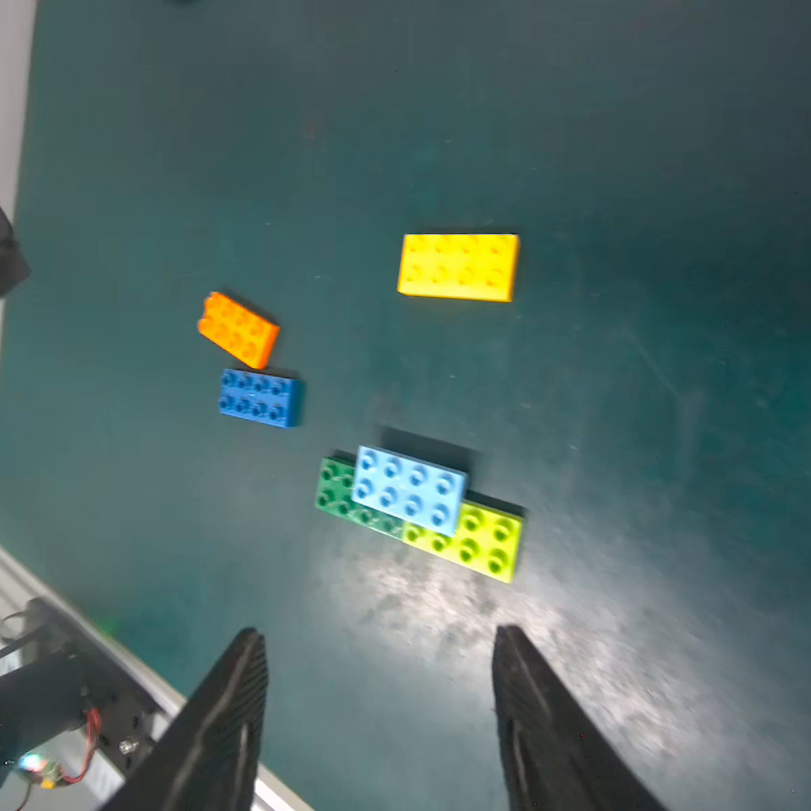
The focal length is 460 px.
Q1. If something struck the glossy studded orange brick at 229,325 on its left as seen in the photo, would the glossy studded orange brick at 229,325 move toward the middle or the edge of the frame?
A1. the middle

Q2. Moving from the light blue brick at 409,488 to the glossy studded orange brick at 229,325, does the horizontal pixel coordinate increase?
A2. no

